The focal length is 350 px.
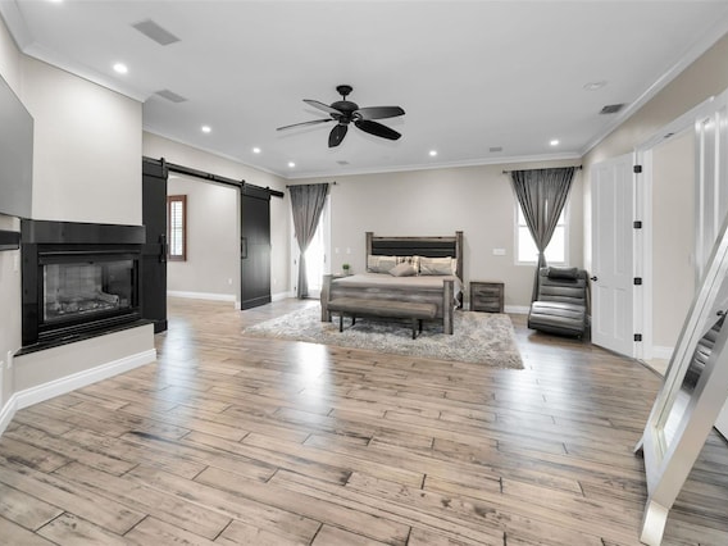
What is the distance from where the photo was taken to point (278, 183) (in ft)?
26.3

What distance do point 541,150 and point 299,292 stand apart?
225 inches

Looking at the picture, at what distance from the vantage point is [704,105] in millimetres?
2760

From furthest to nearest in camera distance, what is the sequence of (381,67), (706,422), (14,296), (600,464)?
(381,67) > (14,296) > (600,464) > (706,422)

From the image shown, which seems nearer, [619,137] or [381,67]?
[381,67]

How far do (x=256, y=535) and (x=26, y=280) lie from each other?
283cm

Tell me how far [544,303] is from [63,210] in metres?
5.79

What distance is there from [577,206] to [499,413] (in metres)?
5.13

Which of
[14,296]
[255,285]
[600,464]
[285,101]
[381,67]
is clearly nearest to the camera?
[600,464]

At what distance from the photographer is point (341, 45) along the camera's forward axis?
9.71 ft

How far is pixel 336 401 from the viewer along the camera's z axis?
9.15 feet

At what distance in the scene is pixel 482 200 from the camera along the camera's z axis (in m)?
6.84

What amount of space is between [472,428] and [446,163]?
18.7ft

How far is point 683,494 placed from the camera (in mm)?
1781

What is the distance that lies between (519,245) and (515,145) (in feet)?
6.15

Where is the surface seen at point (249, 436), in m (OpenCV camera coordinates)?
(-0.75, 1.07, 2.26)

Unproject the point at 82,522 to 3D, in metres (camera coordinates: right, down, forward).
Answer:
(-1.27, 1.12, 1.54)

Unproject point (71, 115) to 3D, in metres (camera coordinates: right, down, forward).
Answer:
(-2.64, -1.41, 3.07)

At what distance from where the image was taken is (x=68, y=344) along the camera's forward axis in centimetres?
298

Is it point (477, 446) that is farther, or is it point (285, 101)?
point (285, 101)

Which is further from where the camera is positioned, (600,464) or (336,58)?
(336,58)

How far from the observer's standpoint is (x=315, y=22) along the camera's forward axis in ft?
8.73

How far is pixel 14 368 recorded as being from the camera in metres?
2.63
